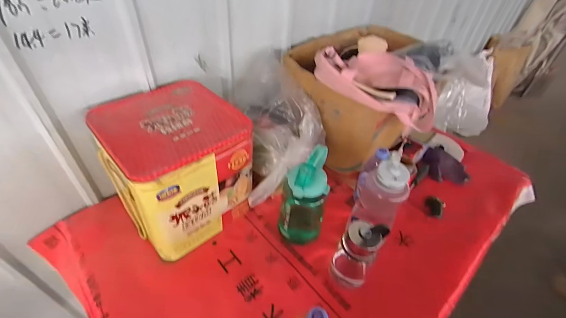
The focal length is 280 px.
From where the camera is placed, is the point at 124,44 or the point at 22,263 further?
the point at 22,263

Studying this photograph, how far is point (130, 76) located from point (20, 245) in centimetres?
51.0

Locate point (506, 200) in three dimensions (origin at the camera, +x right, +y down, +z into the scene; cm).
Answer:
(68.4, 12.8, 84.4)

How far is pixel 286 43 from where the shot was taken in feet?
2.943

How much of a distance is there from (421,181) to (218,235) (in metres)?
0.671

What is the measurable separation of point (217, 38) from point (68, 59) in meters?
0.343

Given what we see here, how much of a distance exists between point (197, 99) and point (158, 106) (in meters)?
0.089

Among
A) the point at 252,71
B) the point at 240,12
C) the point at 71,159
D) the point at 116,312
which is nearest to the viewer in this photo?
the point at 116,312

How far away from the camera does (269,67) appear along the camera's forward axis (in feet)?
2.900

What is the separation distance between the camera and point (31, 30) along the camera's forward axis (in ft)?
1.624

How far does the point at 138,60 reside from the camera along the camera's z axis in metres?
0.638

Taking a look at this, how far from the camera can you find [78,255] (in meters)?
0.655

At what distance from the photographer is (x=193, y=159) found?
0.517 m

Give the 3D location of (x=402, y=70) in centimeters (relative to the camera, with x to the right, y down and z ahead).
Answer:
(30.5, -22.6, 70.5)

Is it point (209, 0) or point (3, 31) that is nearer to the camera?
point (3, 31)

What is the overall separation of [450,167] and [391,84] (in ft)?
1.326

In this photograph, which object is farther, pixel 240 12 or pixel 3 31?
pixel 240 12

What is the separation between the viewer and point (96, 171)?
0.714 meters

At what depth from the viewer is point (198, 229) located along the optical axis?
0.649 metres

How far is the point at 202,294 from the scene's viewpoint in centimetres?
59.1

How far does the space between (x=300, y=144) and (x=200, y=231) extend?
0.324 m

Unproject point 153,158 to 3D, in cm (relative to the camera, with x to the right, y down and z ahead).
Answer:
(-23.7, 0.0, 50.5)

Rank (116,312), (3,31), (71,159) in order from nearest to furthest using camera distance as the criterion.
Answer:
1. (3,31)
2. (116,312)
3. (71,159)
